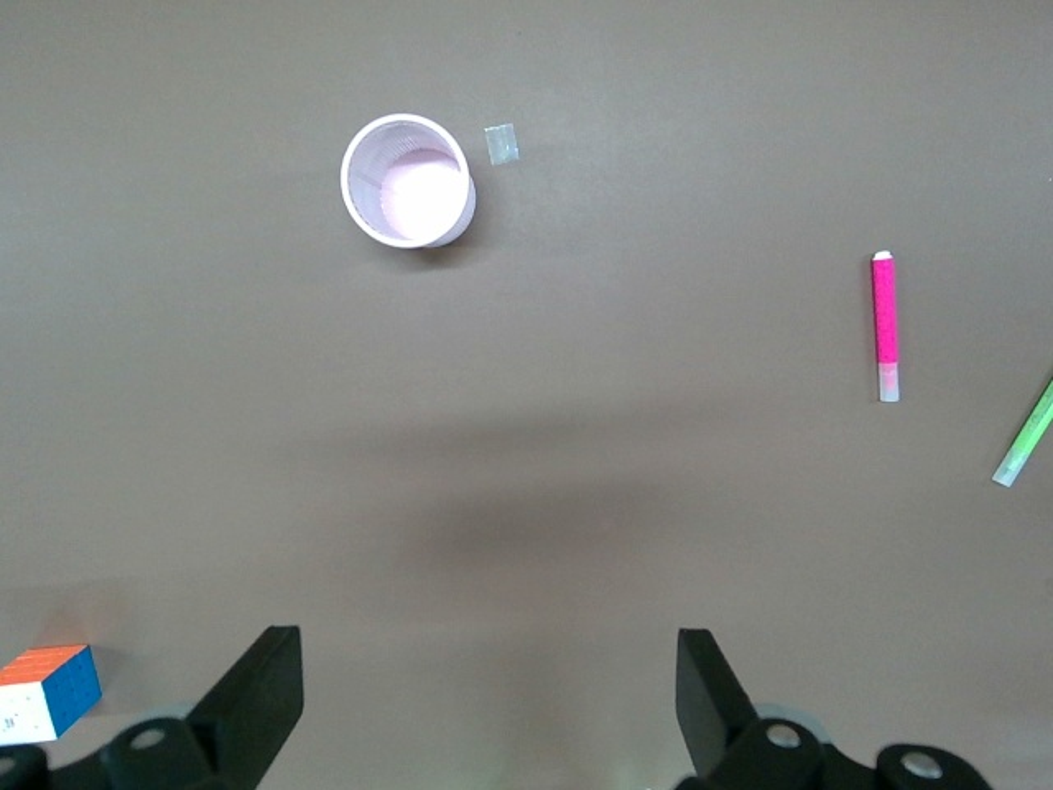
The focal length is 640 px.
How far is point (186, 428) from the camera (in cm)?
57.6
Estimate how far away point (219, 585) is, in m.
0.608
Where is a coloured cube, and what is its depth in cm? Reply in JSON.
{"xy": [46, 687], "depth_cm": 56.5}
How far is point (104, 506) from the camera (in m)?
0.592
